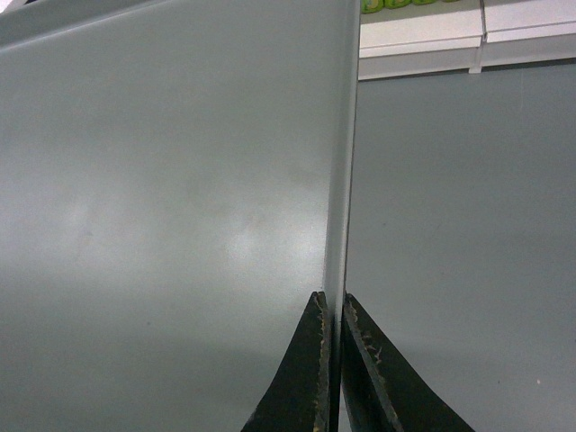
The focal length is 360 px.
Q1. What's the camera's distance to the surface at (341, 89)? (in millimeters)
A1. 131 millimeters.

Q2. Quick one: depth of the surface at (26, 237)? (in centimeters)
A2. 16.4 centimeters.

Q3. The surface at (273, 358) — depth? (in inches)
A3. 4.1 inches.

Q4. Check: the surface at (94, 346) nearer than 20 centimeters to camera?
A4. Yes.

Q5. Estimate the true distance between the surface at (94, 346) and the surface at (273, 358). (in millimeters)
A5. 69 millimeters.

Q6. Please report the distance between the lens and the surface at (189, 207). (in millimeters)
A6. 136 millimeters.

